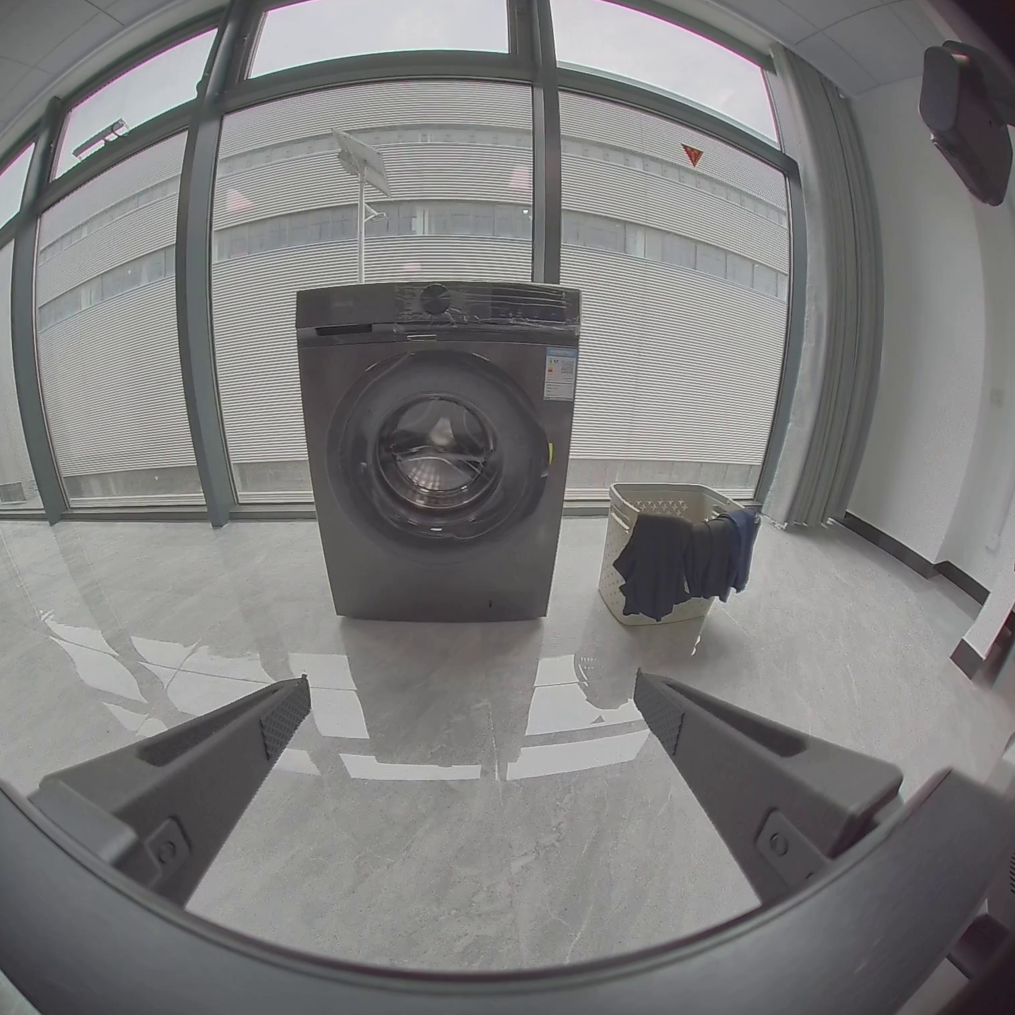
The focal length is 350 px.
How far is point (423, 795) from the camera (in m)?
0.504
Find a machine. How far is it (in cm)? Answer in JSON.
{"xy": [436, 392], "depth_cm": 69.3}
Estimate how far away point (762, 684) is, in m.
0.658
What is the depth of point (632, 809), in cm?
45.5
